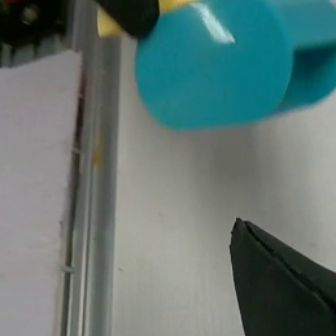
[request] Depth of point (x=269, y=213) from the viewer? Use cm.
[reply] 31.0
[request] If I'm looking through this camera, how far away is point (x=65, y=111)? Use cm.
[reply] 41.5
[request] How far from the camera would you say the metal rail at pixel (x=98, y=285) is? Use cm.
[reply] 35.0
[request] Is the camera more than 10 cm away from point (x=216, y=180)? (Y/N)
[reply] Y
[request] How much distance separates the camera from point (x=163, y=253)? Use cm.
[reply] 33.3
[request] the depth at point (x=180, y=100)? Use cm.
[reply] 16.9
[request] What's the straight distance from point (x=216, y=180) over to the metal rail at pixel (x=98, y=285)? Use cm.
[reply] 11.0
